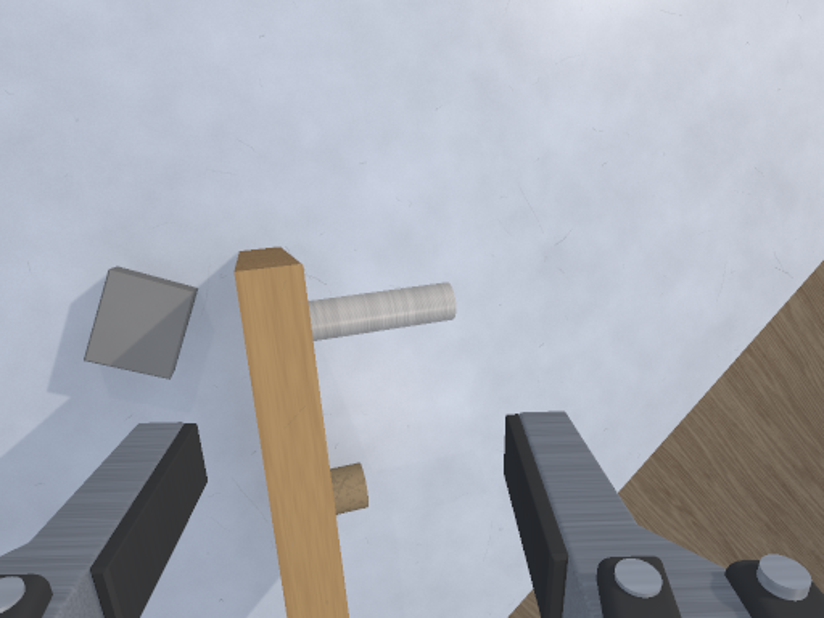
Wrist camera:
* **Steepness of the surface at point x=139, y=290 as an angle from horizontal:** 0 degrees
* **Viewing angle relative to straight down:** 18 degrees
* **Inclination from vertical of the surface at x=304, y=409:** 90 degrees
